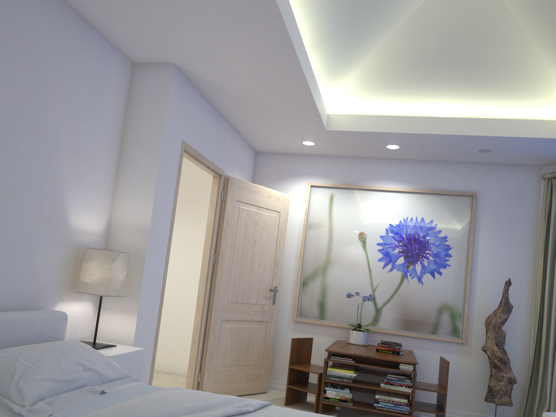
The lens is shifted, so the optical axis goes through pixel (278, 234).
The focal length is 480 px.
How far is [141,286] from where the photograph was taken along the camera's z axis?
10.3 feet

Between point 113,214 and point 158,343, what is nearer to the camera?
point 113,214

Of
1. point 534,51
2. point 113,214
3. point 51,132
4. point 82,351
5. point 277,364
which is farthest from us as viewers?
point 277,364

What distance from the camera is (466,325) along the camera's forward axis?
458cm

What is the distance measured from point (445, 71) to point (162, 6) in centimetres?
236

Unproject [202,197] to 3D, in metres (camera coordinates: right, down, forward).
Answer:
(-0.84, -0.41, 5.38)

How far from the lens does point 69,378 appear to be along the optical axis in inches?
82.8

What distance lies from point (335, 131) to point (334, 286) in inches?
62.4

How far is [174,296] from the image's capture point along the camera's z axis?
5313mm

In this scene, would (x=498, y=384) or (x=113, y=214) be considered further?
(x=498, y=384)

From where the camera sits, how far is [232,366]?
446cm

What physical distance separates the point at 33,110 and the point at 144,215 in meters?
0.95

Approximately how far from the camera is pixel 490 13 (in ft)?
11.3

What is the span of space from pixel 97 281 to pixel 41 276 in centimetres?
30

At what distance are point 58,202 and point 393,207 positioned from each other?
325 cm

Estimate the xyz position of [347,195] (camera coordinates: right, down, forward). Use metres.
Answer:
(0.73, -0.40, 5.01)

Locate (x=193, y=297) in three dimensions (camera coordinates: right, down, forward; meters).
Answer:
(-0.93, 0.69, 5.26)

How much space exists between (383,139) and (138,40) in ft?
7.61

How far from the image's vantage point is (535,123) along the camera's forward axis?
391cm

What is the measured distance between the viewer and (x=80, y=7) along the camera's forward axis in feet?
8.84

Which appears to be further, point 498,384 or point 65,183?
point 498,384

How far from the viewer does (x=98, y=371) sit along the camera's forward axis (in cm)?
232

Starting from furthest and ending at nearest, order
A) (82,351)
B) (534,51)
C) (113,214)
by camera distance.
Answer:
(534,51)
(113,214)
(82,351)
